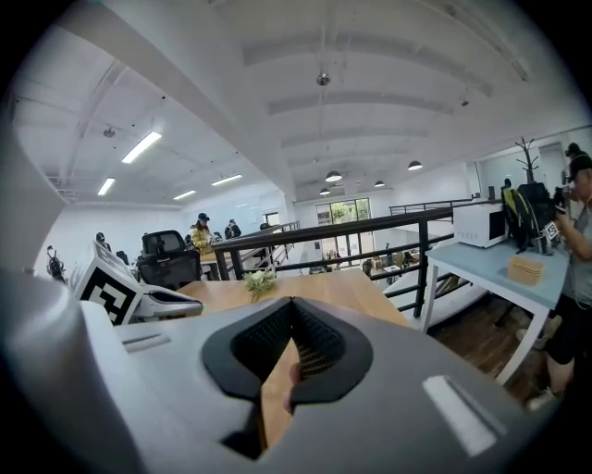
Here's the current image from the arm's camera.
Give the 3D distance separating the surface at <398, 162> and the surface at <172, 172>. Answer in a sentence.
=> distance from the surface at <398, 162> to the surface at <172, 172> is roughly 9.85 meters
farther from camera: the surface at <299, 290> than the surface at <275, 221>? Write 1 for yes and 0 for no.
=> 0
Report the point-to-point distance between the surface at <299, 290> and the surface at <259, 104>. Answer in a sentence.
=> The distance from the surface at <299, 290> to the surface at <259, 104> is 3.40 meters.
